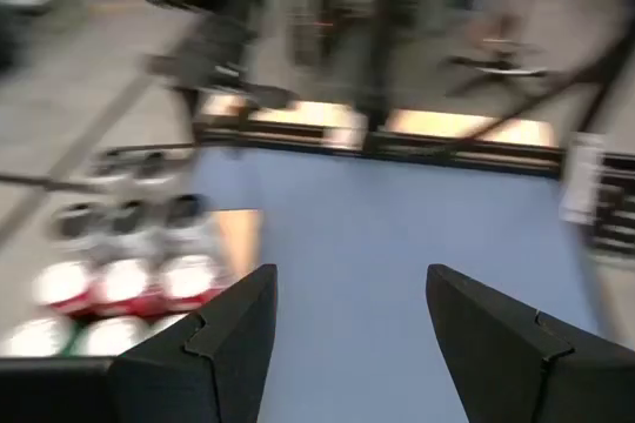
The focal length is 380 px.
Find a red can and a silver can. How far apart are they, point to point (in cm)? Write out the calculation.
Red can: pixel (124, 293), depth ≈ 39.8 cm
Silver can: pixel (77, 225), depth ≈ 42.4 cm
Offset across the image ≈ 9.7 cm
Depth offset = 42.4 − 39.8 = 2.6 cm
Straight-line distance = √(offset across the image² + depth offset²) = √(9.7² + 2.6²) = 10.0 cm
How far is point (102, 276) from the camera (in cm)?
41.8
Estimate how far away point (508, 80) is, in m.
2.382
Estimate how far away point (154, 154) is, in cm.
50.1
